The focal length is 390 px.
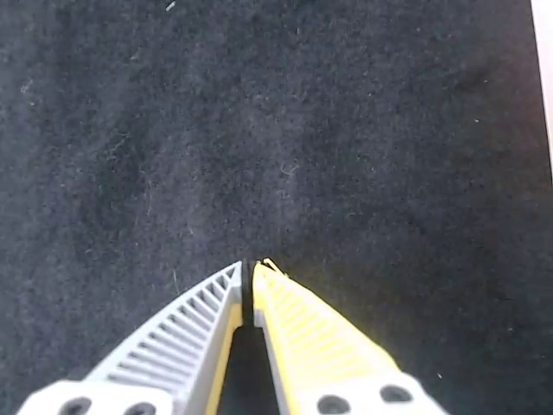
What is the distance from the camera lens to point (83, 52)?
0.15m

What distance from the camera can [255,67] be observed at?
14.3 cm

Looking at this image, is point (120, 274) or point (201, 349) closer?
point (201, 349)

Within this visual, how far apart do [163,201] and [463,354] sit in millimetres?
112

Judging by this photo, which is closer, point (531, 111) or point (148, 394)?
point (148, 394)

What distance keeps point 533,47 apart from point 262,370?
0.469ft

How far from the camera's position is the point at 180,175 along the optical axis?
0.14 metres

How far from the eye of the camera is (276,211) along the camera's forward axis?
0.14 metres

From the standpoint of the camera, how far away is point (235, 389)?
12.3 cm

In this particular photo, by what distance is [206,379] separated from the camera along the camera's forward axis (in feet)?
0.28

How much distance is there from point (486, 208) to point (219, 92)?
0.328ft

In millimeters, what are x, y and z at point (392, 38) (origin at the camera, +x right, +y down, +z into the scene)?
(44, -58, 140)

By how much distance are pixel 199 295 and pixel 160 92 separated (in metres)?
0.08

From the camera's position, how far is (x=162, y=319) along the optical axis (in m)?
0.10

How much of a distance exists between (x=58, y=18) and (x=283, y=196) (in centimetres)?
11.0

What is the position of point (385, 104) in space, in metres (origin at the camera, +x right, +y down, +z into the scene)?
(0.041, -0.034, 0.138)

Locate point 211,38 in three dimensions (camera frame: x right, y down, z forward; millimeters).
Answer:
(-21, -60, 145)

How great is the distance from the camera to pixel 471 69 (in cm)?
13.7

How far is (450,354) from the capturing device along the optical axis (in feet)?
0.42

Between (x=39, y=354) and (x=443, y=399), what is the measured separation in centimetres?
13.6

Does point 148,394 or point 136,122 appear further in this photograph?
point 136,122
